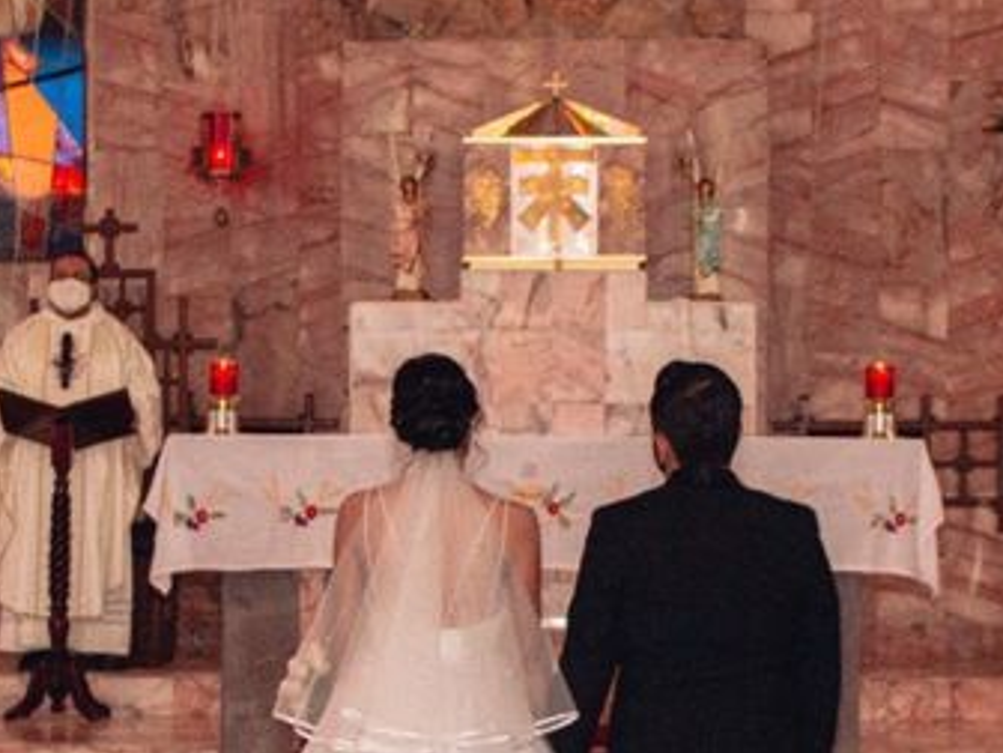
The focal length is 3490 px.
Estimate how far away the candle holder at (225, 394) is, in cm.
1172.7
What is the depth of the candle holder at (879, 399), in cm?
1179.7
